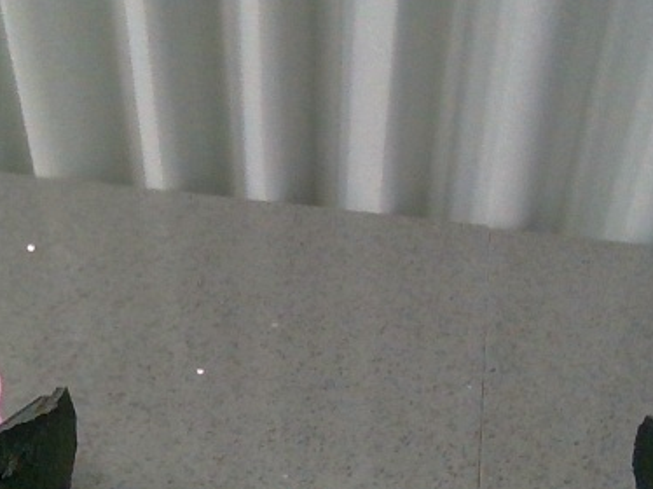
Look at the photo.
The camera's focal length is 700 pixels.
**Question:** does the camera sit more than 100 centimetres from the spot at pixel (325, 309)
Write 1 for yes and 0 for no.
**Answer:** 0

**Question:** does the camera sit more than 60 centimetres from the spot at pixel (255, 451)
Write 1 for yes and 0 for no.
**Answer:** 0

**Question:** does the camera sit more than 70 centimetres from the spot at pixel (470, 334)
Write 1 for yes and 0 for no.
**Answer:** 0

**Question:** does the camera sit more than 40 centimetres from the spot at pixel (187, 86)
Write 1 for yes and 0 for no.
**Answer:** 1

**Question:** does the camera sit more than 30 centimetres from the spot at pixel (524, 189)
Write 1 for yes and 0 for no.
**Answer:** 1

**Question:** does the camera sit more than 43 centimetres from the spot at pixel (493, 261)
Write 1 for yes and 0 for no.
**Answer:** 1

